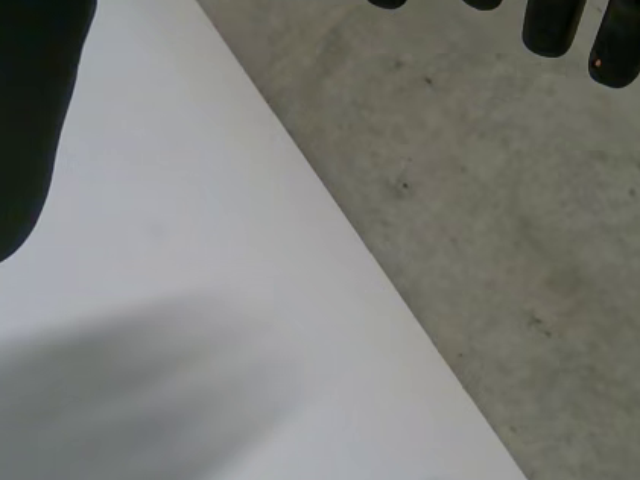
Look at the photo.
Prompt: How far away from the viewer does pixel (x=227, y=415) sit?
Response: About 0.322m.

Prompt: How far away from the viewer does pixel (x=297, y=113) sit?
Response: About 0.712m.

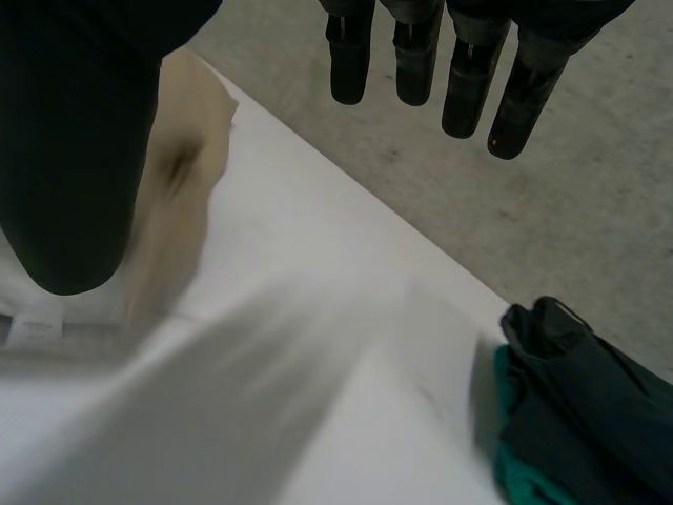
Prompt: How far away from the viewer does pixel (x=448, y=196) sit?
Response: About 0.674m.

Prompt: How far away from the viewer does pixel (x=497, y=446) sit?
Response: About 0.341m.

